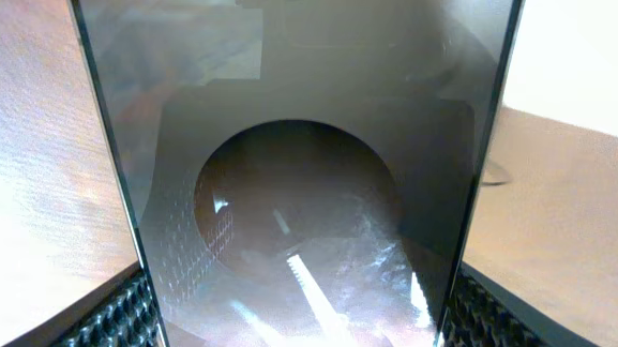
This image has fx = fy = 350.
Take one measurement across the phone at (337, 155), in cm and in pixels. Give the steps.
True size ≈ 7.8 cm
Edges: (111, 155), (484, 155)
Apparent size = 484 - 111 = 373 px
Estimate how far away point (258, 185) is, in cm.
7.6
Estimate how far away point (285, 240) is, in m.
0.082
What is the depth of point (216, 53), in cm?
6.4
